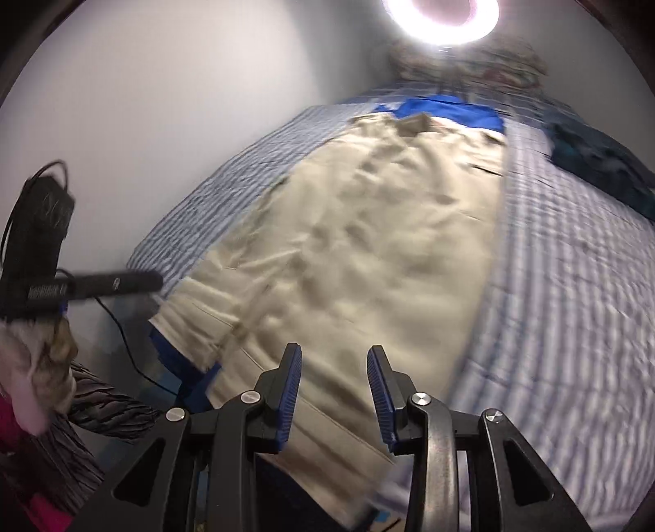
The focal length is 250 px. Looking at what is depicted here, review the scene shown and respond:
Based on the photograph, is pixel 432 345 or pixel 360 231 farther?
pixel 360 231

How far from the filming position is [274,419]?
69 millimetres

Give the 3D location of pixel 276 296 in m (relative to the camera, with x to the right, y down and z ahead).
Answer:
(-0.045, 0.008, 0.214)

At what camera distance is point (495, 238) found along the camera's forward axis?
21.4cm

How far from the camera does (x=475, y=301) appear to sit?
0.175 metres

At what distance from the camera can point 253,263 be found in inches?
9.67

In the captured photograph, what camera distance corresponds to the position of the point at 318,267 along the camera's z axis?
8.71 inches

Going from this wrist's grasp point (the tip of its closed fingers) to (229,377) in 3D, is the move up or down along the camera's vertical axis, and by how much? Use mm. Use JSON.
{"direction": "down", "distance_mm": 36}

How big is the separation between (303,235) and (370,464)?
20.7cm

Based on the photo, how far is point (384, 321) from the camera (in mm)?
177

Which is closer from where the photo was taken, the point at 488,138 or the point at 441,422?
the point at 441,422

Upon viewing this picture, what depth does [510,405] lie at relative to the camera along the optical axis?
12.5cm

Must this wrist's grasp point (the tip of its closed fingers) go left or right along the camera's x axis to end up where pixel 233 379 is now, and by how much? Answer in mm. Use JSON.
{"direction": "left", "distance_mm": 77}

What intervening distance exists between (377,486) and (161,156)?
64.7 centimetres

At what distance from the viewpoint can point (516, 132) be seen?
1.152 ft

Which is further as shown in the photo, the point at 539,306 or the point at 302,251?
the point at 302,251

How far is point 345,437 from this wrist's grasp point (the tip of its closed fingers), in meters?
0.057

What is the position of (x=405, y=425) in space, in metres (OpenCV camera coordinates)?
(0.024, 0.045, 0.069)

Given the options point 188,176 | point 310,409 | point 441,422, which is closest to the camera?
point 441,422

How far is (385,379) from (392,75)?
53.99 inches

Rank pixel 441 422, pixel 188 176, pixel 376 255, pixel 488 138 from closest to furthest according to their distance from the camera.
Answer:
pixel 441 422 < pixel 376 255 < pixel 488 138 < pixel 188 176

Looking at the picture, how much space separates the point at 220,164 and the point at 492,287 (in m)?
0.617

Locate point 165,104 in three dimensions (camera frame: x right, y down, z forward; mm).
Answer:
(-364, -406, 357)

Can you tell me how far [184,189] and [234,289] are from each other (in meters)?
0.420

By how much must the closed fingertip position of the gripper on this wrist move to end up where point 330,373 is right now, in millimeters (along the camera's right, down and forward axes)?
(0, 22, 33)

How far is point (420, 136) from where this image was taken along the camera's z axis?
301mm

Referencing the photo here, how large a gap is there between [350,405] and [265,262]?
0.515ft
